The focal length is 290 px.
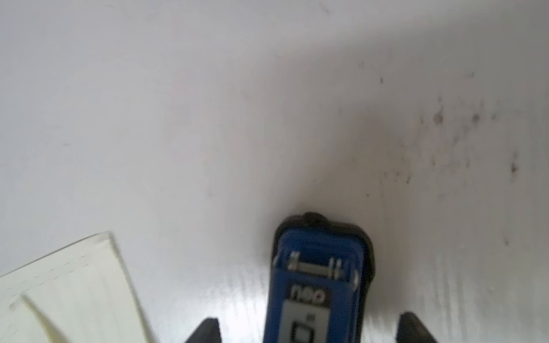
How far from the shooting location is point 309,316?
98 mm

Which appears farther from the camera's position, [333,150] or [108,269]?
[108,269]

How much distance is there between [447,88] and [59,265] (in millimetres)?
193

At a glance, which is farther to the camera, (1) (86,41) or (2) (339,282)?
(1) (86,41)

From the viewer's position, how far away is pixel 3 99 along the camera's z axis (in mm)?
154

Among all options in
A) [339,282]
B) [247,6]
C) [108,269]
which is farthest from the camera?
[108,269]

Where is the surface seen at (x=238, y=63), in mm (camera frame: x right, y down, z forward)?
(-14, -42, 123)

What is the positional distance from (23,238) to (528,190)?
0.752 feet

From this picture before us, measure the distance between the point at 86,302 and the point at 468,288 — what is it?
175mm

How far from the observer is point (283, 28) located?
117 millimetres

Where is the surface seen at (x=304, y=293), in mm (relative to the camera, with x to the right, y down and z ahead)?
(11, 39, 100)

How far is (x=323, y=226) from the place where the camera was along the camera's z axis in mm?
115

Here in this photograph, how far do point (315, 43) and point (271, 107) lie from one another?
0.097 ft

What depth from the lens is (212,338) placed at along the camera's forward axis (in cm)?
9.3

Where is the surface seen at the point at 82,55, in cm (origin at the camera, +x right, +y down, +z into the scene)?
(-8.6, -4.9, 14.1)

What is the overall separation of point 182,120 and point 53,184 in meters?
0.074

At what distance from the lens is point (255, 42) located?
120 mm

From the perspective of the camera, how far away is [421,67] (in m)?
0.106

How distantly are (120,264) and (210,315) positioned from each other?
49mm

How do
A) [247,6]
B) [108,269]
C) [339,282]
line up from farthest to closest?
1. [108,269]
2. [247,6]
3. [339,282]

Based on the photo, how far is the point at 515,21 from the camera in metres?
0.096

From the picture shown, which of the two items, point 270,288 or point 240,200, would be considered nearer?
point 270,288

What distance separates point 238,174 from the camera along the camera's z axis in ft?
0.418
